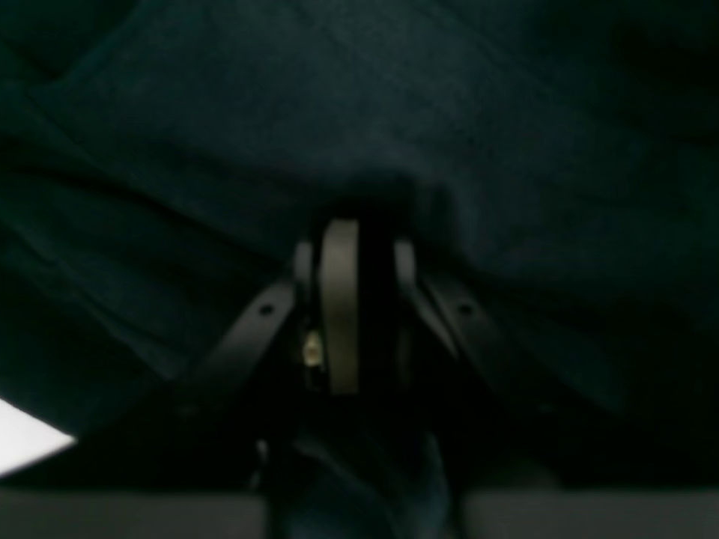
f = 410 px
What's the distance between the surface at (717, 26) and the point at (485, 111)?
about 5.2 cm

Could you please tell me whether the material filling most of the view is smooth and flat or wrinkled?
It is wrinkled, with several loose folds.

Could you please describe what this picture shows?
A dim, blurry close-up shows the dark parts of a gripper over rumpled dark teal cloth, with a small bright white patch at the lower left.

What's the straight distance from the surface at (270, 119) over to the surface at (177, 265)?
about 5.7 cm

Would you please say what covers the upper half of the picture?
Dark teal fabric

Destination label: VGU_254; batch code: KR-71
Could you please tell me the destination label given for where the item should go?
The destination label is VGU_254.

